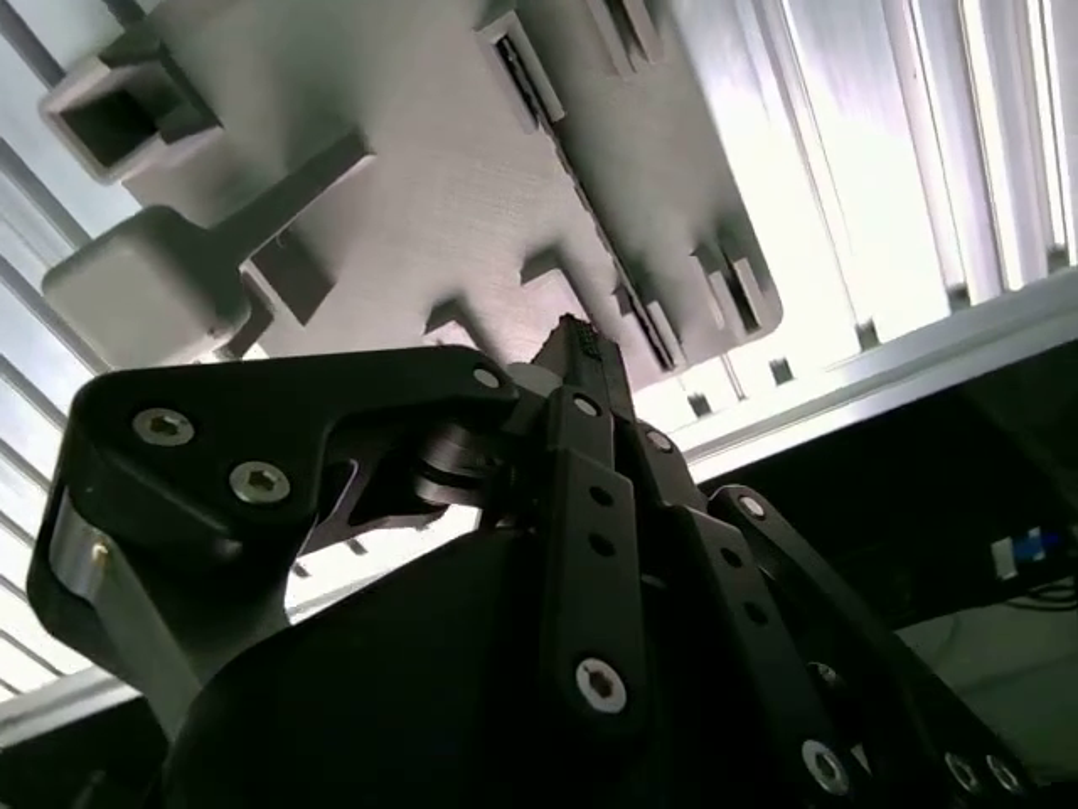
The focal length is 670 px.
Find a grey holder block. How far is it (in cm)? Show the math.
Location: (125, 110)
Opposite edges: (75, 154), (183, 73)
Apparent span = √((183 - 75)² + (154 - 73)²) = 135 px
Actual span ≈ 4.7 cm
Distance = focal length · actual span / apparent span = 670 · 4.7 / 135 = 23.3 cm
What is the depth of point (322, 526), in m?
0.10
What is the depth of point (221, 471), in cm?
7.5
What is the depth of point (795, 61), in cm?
23.6
